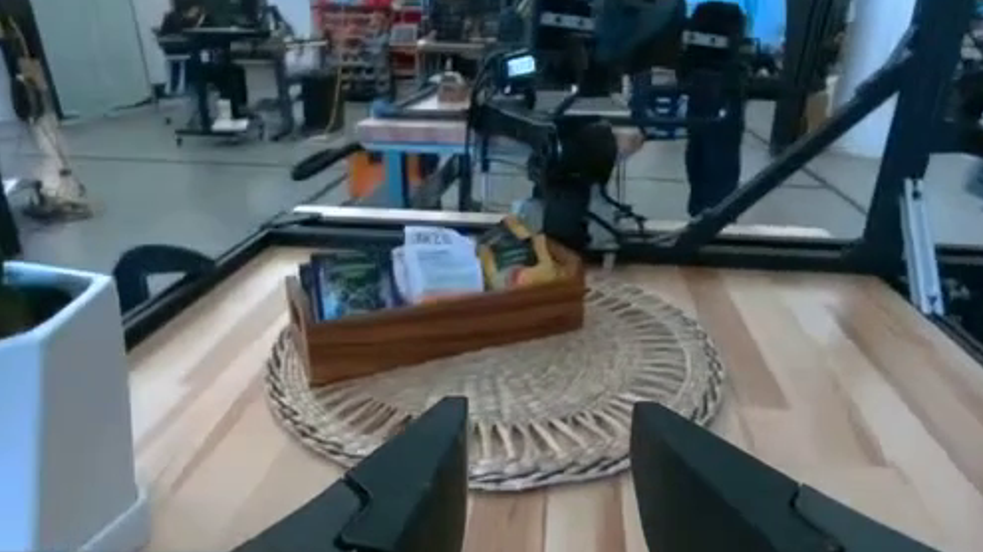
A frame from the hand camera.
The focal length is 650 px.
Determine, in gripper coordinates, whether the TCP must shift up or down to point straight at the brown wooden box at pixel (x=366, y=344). down
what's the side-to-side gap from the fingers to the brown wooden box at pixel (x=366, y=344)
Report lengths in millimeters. 120 left
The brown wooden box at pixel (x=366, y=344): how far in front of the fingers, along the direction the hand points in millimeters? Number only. 371
